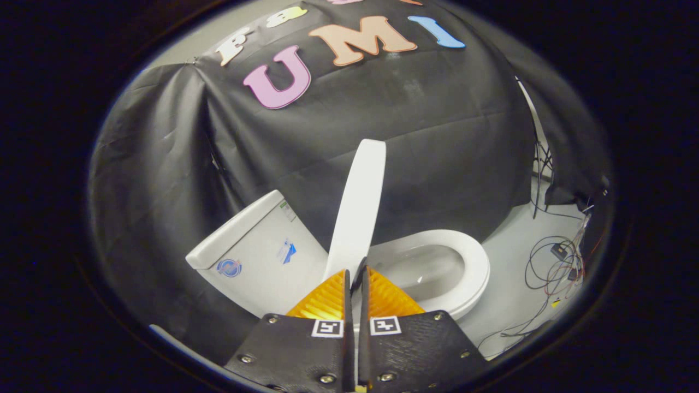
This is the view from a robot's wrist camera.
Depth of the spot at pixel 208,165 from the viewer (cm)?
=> 55.3
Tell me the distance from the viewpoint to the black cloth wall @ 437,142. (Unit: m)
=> 0.601
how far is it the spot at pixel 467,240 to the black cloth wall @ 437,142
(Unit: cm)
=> 43.6
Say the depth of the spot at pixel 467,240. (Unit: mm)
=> 389
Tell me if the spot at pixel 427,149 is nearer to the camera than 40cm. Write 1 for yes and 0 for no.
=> 0
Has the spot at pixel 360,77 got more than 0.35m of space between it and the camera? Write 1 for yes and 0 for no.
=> 1
